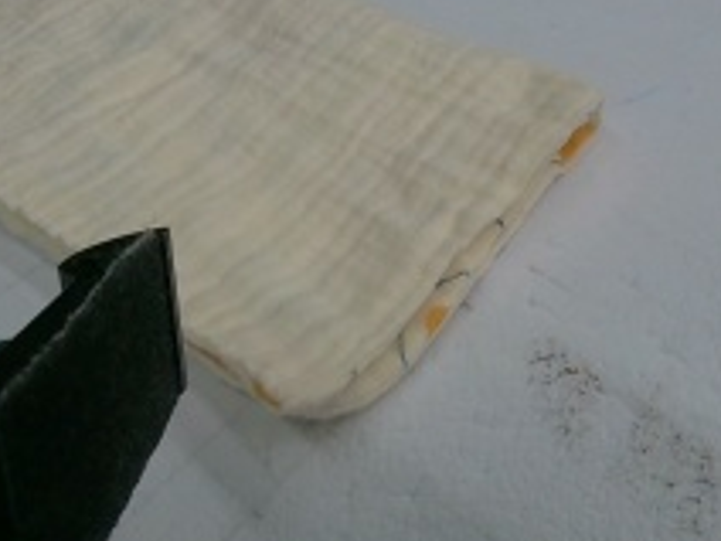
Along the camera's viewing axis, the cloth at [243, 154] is 23.4 centimeters out.
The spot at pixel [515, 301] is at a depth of 19.1 centimeters.
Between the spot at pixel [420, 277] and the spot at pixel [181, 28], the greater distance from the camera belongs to the spot at pixel [181, 28].
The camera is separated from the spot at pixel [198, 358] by 18.5 centimeters.
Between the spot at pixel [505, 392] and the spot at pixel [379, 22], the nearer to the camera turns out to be the spot at pixel [505, 392].
